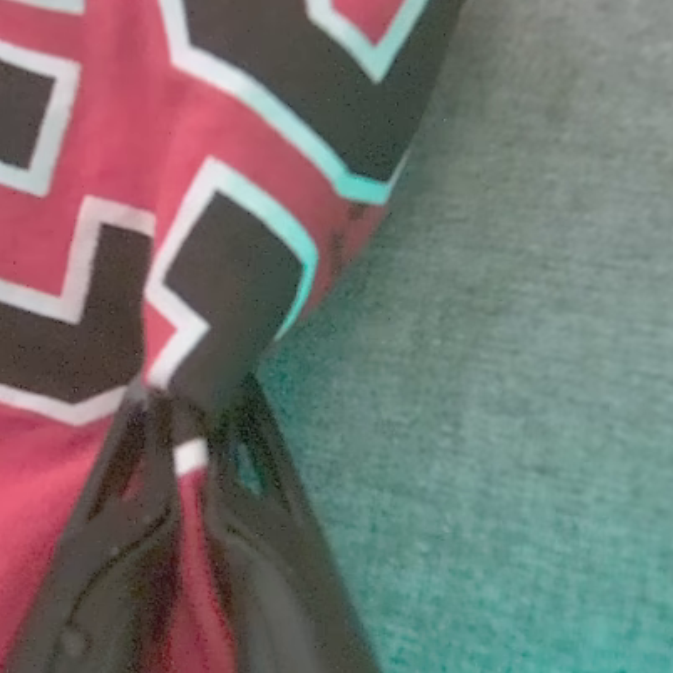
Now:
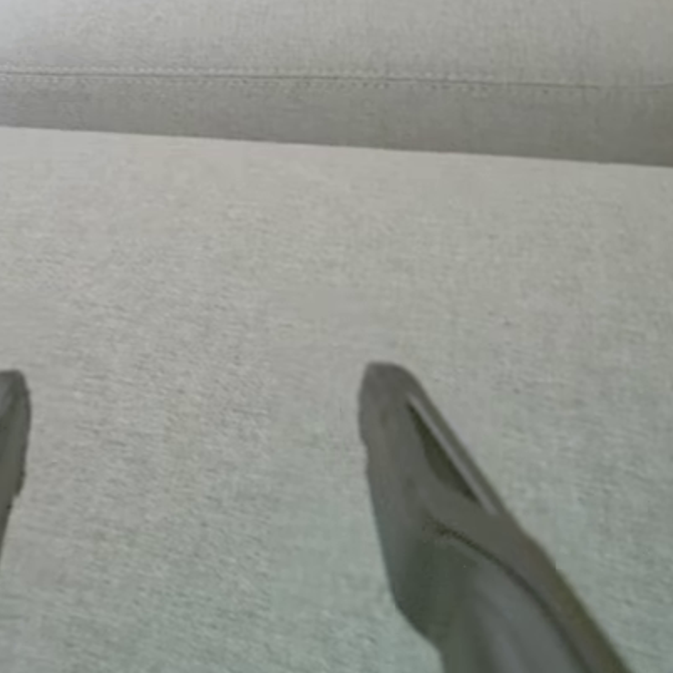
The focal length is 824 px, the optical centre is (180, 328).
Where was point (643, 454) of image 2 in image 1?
out of view
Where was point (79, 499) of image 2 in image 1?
out of view
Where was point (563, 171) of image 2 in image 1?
out of view
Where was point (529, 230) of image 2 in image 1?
out of view
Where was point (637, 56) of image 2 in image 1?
out of view
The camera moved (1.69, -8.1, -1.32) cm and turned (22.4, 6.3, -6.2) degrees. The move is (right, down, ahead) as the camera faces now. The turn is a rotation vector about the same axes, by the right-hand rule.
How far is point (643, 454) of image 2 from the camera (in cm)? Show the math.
Match in image 1: out of view, so can't triangulate
Depth by eye ~ 19.5 cm
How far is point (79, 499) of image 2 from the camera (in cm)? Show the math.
Match in image 1: out of view, so can't triangulate
Depth by eye ~ 20.3 cm
